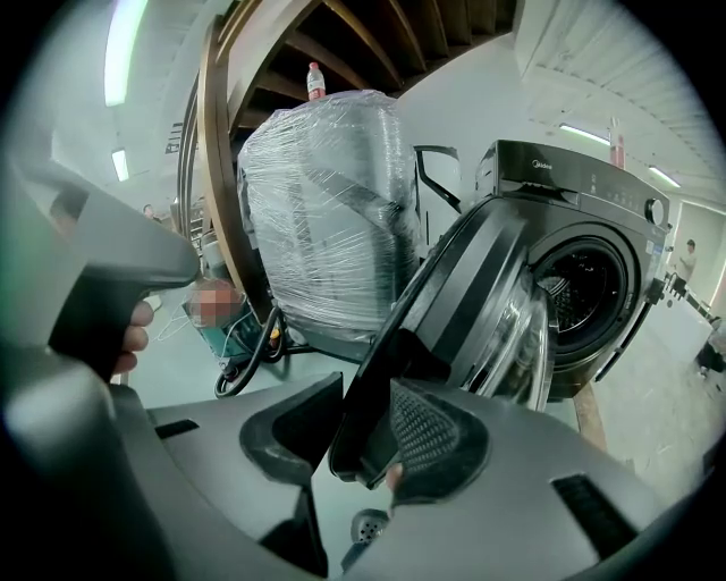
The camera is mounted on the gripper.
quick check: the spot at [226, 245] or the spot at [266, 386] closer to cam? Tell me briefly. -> Looks like the spot at [266, 386].
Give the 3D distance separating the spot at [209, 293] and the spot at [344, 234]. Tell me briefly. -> Straight line: 0.751 m.
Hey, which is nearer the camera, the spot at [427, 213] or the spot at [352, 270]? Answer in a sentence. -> The spot at [352, 270] is closer to the camera.
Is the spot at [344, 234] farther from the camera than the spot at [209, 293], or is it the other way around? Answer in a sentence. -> The spot at [209, 293] is deeper.
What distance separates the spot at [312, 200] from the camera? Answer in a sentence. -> I'd say 0.481 m.
